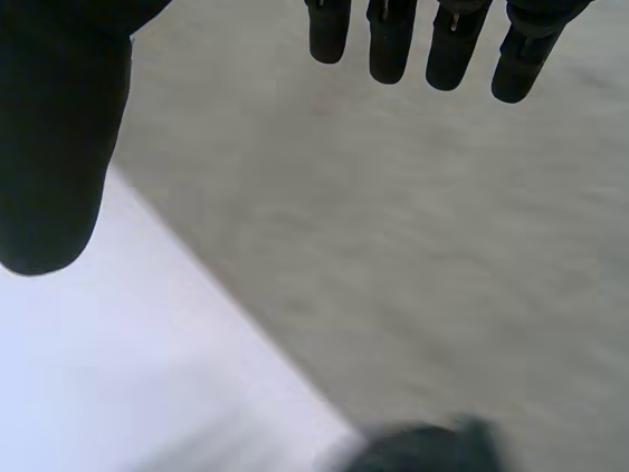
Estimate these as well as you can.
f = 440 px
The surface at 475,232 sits 23.5 inches from the camera.
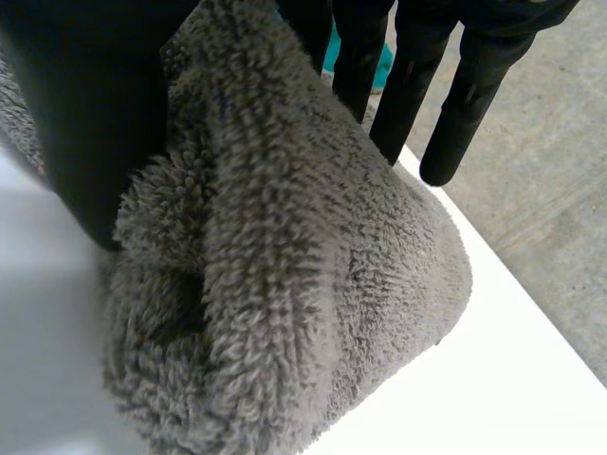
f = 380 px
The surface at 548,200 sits 23.1 inches from the camera.
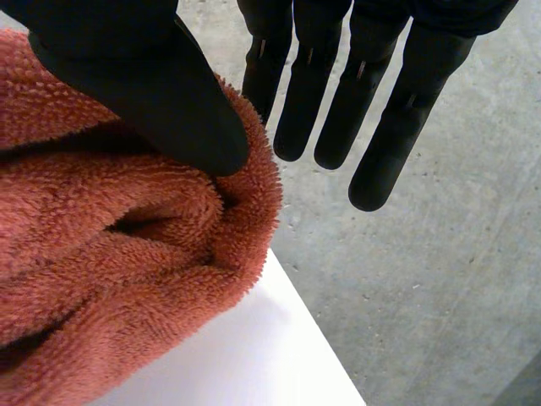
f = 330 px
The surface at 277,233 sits 21.7 inches from the camera.
